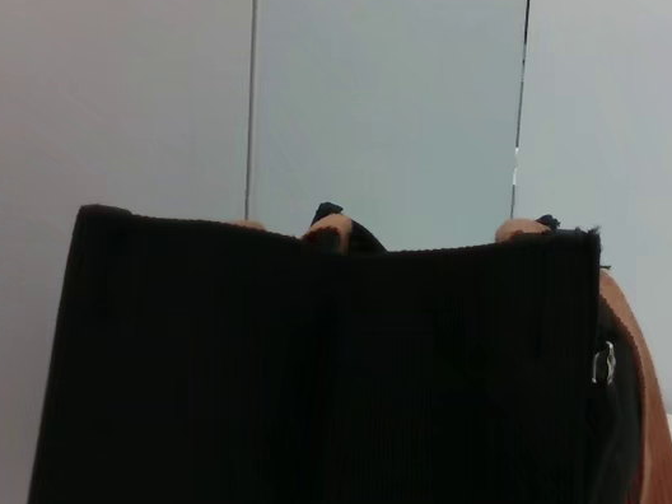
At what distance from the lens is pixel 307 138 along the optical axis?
582 mm

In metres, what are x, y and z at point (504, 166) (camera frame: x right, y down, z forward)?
(0.180, -0.092, 0.828)

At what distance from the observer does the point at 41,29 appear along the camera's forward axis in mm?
401

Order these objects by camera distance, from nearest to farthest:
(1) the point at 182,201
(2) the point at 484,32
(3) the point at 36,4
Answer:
(3) the point at 36,4 → (1) the point at 182,201 → (2) the point at 484,32

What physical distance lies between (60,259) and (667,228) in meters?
0.580

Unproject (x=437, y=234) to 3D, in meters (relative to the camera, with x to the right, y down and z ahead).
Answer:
(0.096, -0.016, 0.737)

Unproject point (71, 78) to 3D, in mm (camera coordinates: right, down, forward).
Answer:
(-141, -93, 417)

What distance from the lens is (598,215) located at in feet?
2.612

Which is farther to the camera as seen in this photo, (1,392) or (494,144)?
(494,144)

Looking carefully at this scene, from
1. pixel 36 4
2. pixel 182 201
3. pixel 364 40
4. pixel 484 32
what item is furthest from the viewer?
pixel 484 32

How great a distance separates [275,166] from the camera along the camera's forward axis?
0.558 m

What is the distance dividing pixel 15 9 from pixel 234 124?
164mm

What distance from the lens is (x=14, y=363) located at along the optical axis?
40.7 cm

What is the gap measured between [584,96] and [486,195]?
0.469 feet

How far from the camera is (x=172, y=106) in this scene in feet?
1.563

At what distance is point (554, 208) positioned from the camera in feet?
2.694

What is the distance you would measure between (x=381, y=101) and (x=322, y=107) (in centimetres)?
7.7

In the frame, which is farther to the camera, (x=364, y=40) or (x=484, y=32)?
(x=484, y=32)

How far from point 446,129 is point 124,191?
0.371 metres

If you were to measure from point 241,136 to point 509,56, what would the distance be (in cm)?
40.1

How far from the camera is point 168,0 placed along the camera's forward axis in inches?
18.39

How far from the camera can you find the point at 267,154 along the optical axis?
0.552 metres

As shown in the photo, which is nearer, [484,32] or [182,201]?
[182,201]
